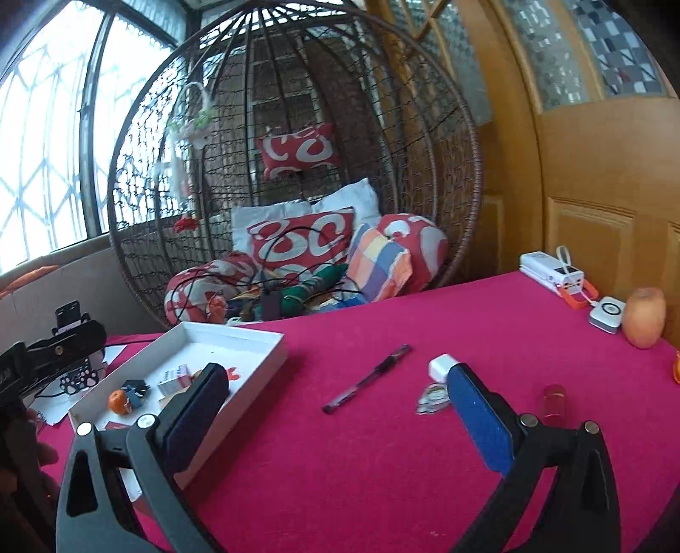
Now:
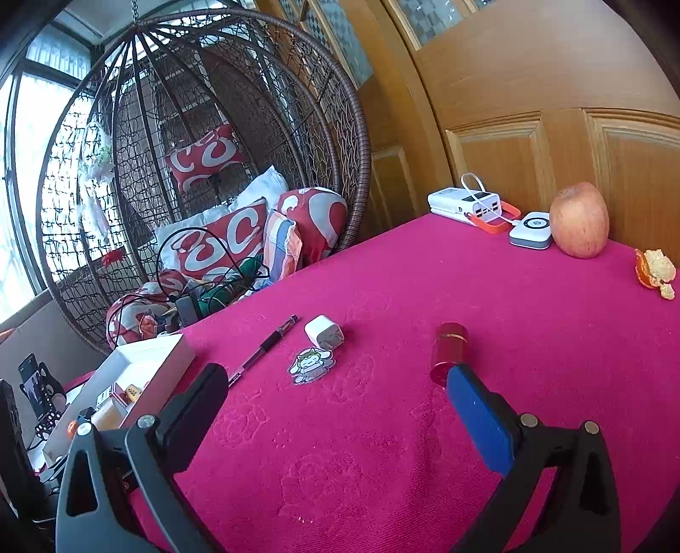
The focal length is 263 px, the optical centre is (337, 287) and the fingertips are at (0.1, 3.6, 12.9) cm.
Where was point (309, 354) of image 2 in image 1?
[436, 389]
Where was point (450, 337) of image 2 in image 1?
[558, 395]
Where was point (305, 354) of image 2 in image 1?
[433, 388]
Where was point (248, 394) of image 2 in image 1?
[367, 415]
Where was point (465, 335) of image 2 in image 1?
[565, 395]
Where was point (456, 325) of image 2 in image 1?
[560, 387]
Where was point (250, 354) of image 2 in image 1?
[364, 373]
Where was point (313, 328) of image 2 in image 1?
[440, 365]
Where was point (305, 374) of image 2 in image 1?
[431, 406]
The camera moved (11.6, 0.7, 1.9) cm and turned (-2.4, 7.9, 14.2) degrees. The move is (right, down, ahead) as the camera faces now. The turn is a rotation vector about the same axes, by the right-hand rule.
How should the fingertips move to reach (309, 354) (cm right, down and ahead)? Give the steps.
Match in image 1: (436, 389)
Lens distortion: too large to triangulate
Depth by eye ~ 23.5 cm
Right of the camera ~ -2.6 cm
Down from the camera ~ 6.2 cm
From the fingertips = (right, down, depth) - fingertips = (-2.6, 6.2, 23.5) - (0.1, 3.6, 12.9) = (-2.7, 2.6, 10.6) cm
Between the fingers? no
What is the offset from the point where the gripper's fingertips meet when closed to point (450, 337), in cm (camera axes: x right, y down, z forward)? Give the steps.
Match in image 1: (558, 395)
Lens distortion: too large to triangulate
Depth by eye ~ 17.3 cm
Right of the camera ~ 8.1 cm
Down from the camera ~ 3.6 cm
From the fingertips = (right, down, depth) - fingertips = (8.1, 3.6, 17.3) - (0.1, 3.6, 12.9) = (8.0, 0.0, 4.4) cm
Between the fingers? no
